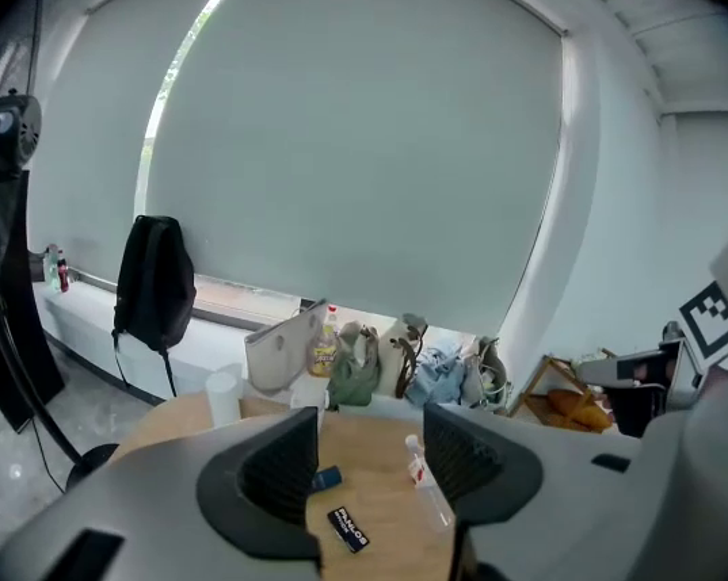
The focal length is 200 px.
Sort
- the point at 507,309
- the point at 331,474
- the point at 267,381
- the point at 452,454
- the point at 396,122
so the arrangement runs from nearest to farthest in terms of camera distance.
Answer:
the point at 452,454 → the point at 331,474 → the point at 267,381 → the point at 396,122 → the point at 507,309

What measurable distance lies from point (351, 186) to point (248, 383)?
704 millimetres

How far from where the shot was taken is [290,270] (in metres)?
0.722

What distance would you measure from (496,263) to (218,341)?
1201mm

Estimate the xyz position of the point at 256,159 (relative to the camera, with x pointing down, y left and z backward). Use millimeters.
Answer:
(-452, 362, -600)

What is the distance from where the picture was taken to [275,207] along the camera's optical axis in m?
0.655

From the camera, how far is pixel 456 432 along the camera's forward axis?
6.1 cm

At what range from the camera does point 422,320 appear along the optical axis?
2.516 feet

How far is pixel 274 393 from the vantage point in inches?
21.83

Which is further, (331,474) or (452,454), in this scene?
(331,474)

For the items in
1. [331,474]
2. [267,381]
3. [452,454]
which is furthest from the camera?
[267,381]

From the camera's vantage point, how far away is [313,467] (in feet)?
0.242

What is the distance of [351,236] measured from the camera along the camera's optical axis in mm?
702

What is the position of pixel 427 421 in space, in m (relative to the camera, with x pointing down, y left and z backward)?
(0.062, -0.030, -0.083)

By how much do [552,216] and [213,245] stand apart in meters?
1.422

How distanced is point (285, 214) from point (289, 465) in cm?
72.9

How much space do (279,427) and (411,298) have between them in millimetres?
756

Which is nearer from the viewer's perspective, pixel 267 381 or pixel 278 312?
pixel 267 381

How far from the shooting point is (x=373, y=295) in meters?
0.772

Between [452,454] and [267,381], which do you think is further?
[267,381]

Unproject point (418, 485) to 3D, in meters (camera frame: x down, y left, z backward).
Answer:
(0.403, -0.111, -0.307)

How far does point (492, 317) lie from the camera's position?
85.4 centimetres
